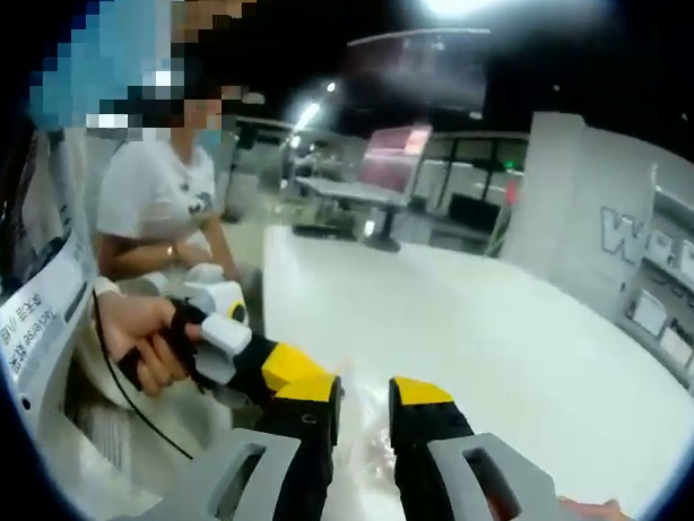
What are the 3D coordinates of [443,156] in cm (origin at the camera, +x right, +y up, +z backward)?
(179.3, 196.9, -394.0)

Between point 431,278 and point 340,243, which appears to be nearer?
point 431,278

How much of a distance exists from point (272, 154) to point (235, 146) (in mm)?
709

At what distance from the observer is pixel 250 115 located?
3.530 m

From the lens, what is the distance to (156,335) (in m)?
0.132

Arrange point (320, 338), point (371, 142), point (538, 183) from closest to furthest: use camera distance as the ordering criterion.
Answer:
point (320, 338), point (371, 142), point (538, 183)

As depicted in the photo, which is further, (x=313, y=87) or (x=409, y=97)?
(x=313, y=87)

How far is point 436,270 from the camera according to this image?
1.667 ft

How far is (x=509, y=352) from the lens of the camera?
24.3 cm

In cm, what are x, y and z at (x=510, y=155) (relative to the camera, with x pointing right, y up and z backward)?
(235.3, 155.9, -264.6)

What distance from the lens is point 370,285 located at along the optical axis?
0.355 m

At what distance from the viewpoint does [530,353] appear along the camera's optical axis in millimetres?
243

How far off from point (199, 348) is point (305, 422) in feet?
0.351

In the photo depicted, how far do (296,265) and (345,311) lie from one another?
133 mm

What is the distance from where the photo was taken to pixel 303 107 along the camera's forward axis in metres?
3.733

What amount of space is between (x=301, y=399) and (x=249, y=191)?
3.809 m

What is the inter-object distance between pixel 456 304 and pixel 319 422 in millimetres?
343

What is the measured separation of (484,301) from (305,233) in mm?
417

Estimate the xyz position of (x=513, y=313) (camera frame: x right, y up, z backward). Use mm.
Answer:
(315, -99, -366)

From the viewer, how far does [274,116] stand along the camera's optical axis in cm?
369.8

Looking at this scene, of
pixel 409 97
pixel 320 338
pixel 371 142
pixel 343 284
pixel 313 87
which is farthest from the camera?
pixel 313 87

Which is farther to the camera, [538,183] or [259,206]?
[259,206]

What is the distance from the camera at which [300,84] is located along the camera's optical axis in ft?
10.646
